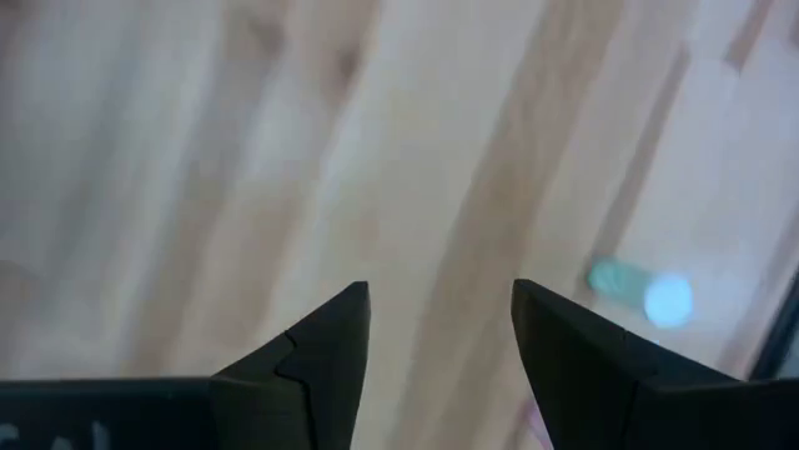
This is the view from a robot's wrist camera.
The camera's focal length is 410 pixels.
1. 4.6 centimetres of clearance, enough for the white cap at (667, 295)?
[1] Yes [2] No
1
